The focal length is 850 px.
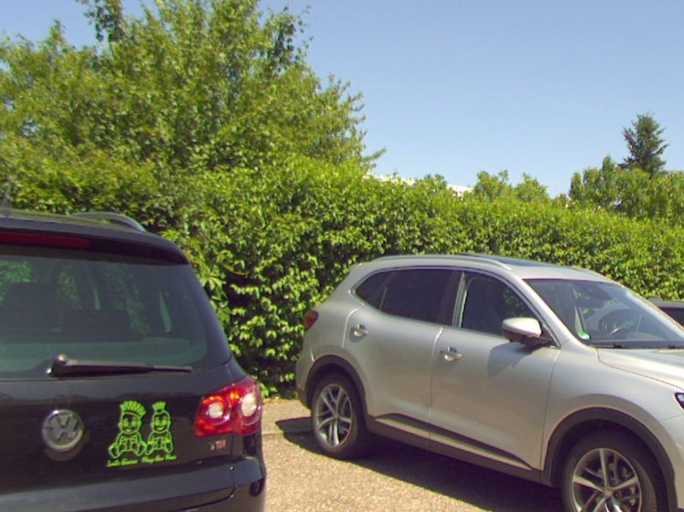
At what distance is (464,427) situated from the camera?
568 cm

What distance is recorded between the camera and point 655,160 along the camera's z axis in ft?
187

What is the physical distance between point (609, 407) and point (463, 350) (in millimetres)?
1260

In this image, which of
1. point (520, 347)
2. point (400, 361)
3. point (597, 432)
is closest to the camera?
point (597, 432)

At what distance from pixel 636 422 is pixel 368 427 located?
8.33 feet

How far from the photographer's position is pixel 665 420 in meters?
4.43

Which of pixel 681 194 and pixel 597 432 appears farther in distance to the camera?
pixel 681 194

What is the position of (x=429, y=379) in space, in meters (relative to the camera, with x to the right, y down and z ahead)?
(0.64, 0.86, 6.01)

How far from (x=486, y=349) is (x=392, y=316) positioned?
109 centimetres

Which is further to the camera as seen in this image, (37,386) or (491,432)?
(491,432)

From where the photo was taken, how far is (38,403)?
2.56 meters

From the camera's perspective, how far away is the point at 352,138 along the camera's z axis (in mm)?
14117

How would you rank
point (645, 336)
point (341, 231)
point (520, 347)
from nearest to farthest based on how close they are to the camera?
point (520, 347), point (645, 336), point (341, 231)

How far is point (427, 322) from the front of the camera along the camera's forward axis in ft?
20.3

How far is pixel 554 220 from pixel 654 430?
23.1 ft

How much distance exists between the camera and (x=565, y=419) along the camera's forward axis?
4977mm

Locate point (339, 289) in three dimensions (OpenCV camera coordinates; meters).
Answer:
(0.00, 0.28, 7.37)

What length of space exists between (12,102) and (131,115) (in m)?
2.23

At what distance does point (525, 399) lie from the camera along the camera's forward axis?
17.3 feet

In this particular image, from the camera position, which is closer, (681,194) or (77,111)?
(77,111)

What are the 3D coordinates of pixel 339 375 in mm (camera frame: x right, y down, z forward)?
(-6, 943, 6924)

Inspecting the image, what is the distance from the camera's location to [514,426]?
535cm

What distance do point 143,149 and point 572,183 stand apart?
1340 centimetres
